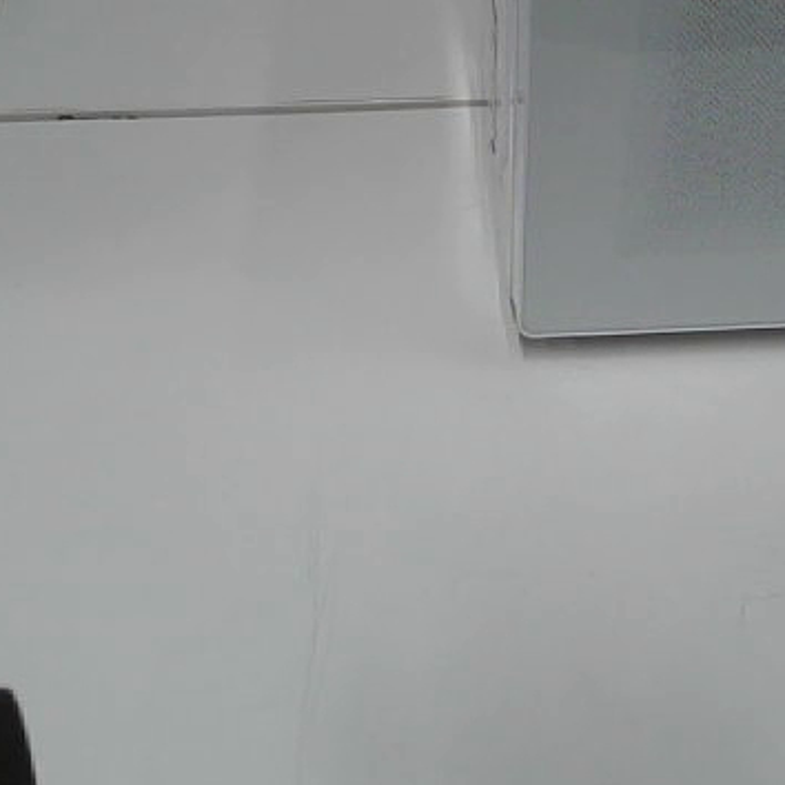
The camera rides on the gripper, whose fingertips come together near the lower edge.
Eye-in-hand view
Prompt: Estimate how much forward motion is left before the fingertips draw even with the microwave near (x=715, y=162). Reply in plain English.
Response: It's 370 millimetres.

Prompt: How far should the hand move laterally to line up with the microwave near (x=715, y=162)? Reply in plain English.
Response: 109 millimetres right, approximately.

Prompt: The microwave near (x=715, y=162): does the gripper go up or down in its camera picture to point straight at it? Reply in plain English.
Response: Go up.

